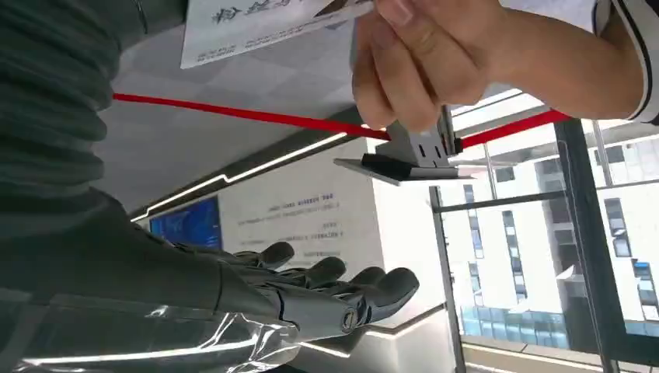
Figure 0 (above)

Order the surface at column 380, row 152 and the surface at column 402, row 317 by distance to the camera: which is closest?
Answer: The surface at column 380, row 152.
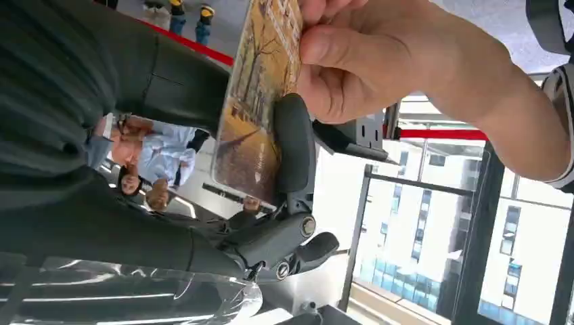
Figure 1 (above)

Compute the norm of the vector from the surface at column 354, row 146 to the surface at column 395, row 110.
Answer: Around 0.52 meters.
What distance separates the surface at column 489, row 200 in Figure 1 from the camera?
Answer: Around 2.58 meters.
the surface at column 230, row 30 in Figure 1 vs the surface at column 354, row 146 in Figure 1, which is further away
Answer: The surface at column 230, row 30 in Figure 1.
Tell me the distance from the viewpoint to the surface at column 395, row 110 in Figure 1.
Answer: Around 1.52 meters.
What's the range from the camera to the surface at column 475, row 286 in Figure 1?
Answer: Around 2.51 meters.
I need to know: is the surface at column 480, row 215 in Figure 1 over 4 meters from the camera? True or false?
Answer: False.
